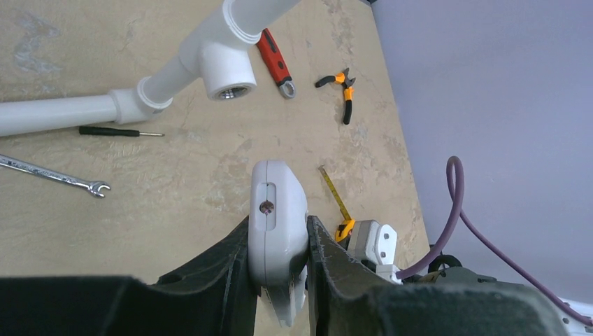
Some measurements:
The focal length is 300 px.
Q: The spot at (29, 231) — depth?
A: Maybe 242 millimeters.
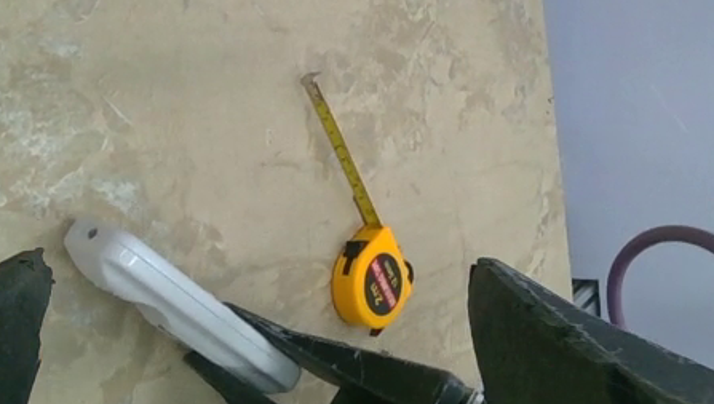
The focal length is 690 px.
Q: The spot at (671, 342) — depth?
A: Maybe 786 millimeters.
